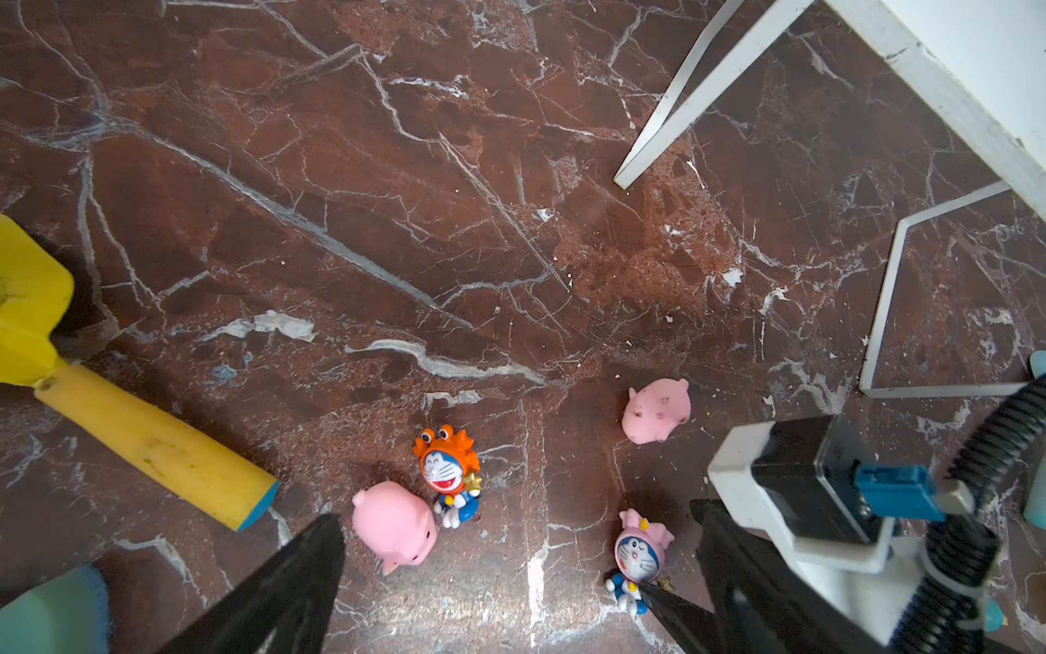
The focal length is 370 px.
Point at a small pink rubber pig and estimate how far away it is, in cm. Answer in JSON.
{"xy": [394, 525], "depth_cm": 18.7}
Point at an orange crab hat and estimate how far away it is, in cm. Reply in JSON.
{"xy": [444, 441], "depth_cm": 20.4}
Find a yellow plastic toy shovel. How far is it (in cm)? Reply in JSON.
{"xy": [201, 471], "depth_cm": 16.9}
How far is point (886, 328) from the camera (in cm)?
35.8
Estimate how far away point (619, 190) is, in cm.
29.9
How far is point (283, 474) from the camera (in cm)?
20.0
